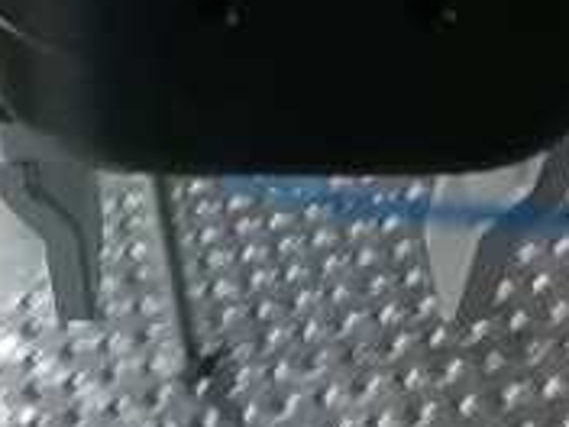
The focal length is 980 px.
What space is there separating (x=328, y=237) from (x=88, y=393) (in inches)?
4.36

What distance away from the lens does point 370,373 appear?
0.341 m

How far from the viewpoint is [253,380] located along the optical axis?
0.342 m

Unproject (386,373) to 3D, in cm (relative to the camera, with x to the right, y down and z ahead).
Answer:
(3.5, 5.5, 34.0)

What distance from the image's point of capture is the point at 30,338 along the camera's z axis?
14.22 inches

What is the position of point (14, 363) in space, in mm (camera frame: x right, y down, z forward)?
(-99, 55, 353)

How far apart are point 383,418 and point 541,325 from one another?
6.8cm

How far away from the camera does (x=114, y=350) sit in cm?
35.4

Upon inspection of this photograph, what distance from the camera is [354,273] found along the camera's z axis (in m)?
0.372

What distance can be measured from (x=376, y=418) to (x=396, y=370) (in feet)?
0.069

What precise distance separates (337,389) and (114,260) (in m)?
0.106

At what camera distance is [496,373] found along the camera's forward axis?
0.339 m

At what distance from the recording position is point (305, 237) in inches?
15.20

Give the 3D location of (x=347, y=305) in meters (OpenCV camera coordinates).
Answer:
(0.023, 0.034, 0.362)

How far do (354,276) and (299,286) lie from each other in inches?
0.82

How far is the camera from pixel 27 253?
39.0 centimetres

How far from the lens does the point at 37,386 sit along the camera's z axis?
0.346 m
